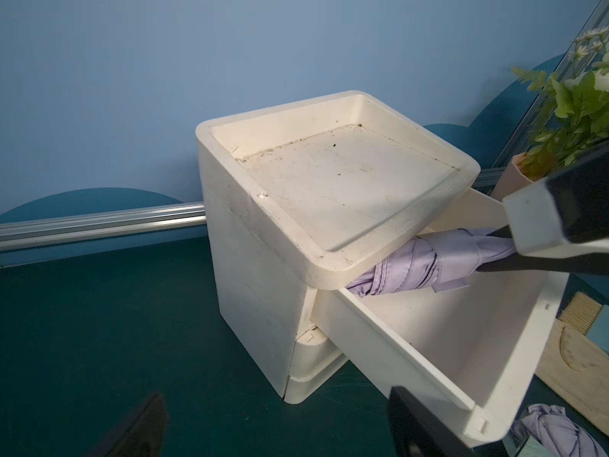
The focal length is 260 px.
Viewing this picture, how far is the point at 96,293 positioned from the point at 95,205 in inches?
5.92

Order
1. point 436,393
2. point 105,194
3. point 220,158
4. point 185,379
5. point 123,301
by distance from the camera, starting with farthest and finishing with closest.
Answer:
point 105,194 → point 123,301 → point 185,379 → point 220,158 → point 436,393

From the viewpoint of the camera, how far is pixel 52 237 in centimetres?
37.5

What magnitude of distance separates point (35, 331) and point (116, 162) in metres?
0.27

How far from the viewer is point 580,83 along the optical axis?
1.471 feet

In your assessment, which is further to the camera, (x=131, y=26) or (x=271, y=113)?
(x=131, y=26)

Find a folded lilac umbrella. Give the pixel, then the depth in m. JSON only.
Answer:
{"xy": [426, 263], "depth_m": 0.226}

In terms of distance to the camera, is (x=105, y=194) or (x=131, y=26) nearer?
(x=131, y=26)

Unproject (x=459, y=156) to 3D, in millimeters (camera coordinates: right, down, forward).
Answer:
(175, -76, 325)

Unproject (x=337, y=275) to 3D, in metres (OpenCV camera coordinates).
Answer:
(0.021, 0.031, 0.177)

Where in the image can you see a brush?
[580,313]

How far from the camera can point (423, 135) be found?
347 mm

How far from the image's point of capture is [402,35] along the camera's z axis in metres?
0.47

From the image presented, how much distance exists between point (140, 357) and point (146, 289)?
0.369 feet

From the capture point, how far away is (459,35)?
0.51 m

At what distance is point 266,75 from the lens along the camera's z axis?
0.42m

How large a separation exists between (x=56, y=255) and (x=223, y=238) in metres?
0.40

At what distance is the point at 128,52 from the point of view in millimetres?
338

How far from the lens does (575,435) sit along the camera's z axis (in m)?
0.31
